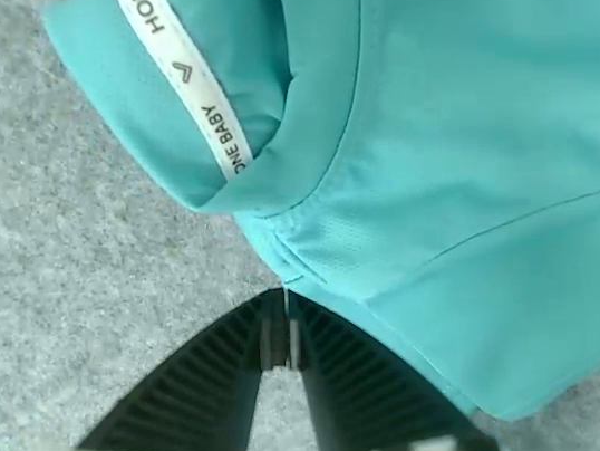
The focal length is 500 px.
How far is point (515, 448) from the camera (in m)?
0.215
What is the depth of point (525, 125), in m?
0.142
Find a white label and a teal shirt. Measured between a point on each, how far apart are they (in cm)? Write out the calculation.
White label: pixel (144, 3), depth ~ 12.7 cm
Teal shirt: pixel (454, 112), depth ~ 13.9 cm
Gap in the image plane ~ 8.5 cm
Depth gap = 13.9 - 12.7 = 1.2 cm
Total distance = sqrt(gap in the image plane**2 + depth gap**2) = sqrt(8.5**2 + 1.2**2) = 8.6 cm
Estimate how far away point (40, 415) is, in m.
0.202
